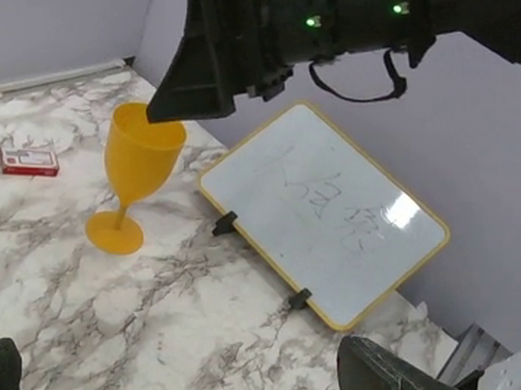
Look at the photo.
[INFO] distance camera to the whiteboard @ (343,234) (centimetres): 75.7
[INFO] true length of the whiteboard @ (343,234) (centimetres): 29.5
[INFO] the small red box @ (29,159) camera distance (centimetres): 73.7
